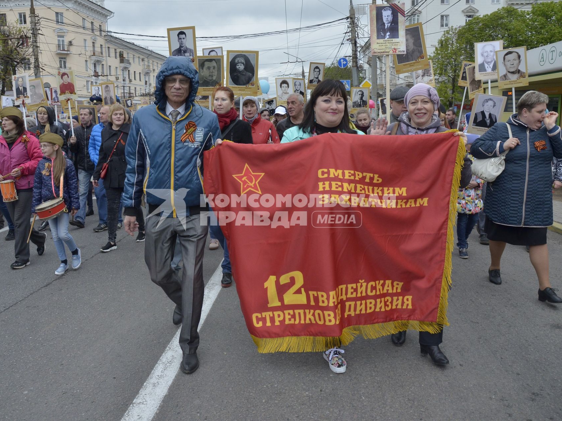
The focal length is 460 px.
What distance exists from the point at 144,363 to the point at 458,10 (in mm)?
74120

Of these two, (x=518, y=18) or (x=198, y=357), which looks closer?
(x=198, y=357)

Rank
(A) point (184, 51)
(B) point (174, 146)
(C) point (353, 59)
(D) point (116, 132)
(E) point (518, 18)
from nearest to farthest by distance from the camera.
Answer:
(B) point (174, 146) < (D) point (116, 132) < (A) point (184, 51) < (C) point (353, 59) < (E) point (518, 18)

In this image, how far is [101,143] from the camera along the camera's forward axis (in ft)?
23.1

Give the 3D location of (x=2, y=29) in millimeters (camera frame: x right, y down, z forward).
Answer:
(-17371, -11302, 28318)

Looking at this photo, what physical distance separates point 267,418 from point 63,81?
13613 mm

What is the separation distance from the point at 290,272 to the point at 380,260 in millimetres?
627

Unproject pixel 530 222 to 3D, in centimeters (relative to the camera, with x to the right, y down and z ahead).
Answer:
(243, 12, 456)

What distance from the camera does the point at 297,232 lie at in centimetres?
311

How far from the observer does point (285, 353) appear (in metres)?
3.54

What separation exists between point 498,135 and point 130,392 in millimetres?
4056

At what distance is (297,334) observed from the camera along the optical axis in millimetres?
3157

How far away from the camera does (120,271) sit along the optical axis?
19.1 feet

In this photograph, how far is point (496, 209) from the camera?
4804mm

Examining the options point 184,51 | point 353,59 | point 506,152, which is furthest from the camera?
point 353,59

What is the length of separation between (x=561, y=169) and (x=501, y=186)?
2.05 ft

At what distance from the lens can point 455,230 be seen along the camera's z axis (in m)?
7.21

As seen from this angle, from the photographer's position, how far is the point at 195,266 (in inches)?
132

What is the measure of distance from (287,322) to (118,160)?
15.5ft

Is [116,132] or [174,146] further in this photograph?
[116,132]

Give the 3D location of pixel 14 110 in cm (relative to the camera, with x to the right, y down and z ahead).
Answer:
(-362, -136, 618)

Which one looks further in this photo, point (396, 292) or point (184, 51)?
point (184, 51)

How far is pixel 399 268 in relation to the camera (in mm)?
3237
